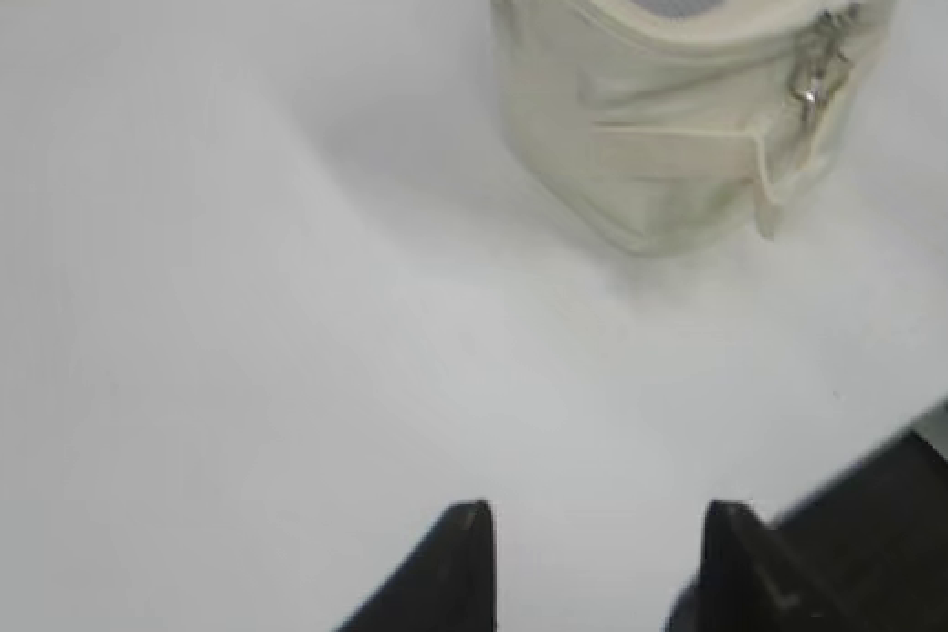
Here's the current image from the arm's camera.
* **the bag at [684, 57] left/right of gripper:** right
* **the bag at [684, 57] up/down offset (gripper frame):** up 0.05 m
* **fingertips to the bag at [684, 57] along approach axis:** 0.28 m
